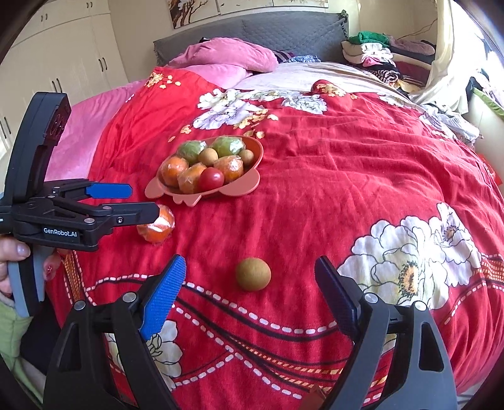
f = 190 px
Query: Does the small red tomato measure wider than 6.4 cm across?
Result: no
